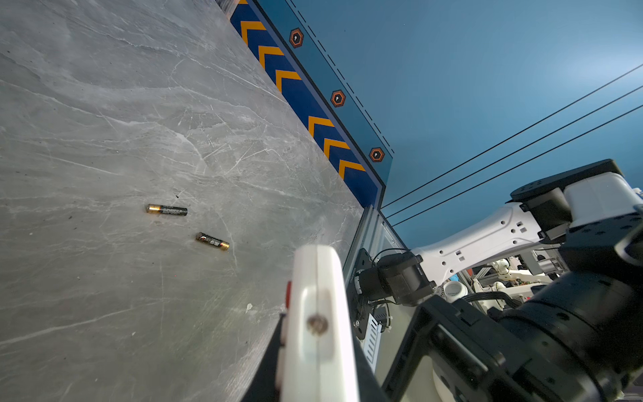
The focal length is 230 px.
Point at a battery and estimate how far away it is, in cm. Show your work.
Pixel: (202, 236)
Endpoints: (196, 235), (228, 247)
Span in the image = sqrt((228 - 196)**2 + (247 - 235)**2) = 34 px
Real span ~ 4.5 cm
Depth = focal length * real span / span in the image = 230 * 4.5 / 34 = 30.4 cm
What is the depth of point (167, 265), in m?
0.265
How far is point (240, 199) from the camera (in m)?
0.382
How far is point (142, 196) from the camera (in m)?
0.278
